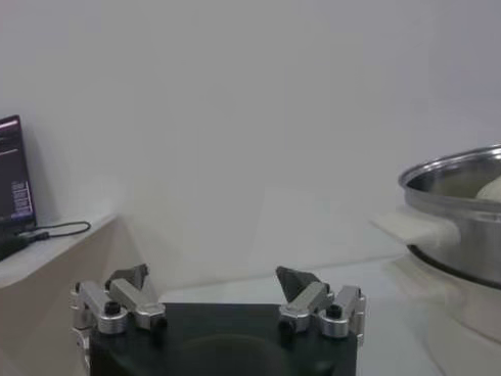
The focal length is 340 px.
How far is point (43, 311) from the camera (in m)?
0.85
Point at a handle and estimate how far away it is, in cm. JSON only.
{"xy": [418, 229], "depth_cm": 30.2}
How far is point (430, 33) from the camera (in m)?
0.60
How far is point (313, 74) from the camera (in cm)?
65.3
